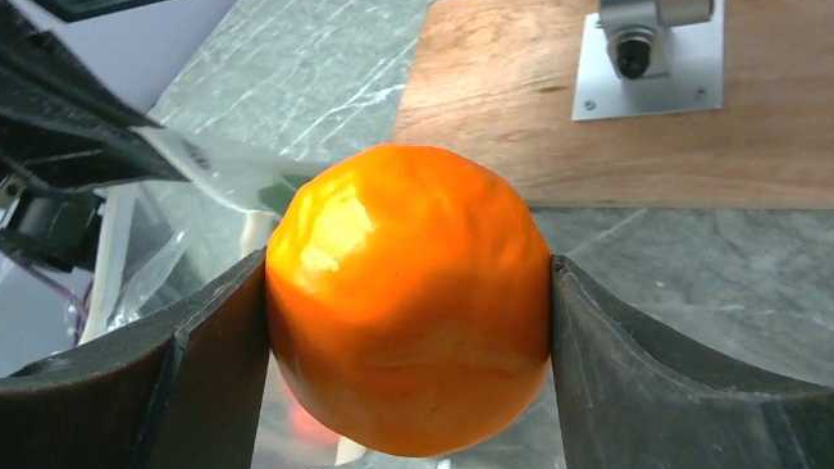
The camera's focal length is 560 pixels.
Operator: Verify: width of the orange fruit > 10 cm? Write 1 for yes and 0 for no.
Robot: 0
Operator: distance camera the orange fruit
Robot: about 11.5 cm
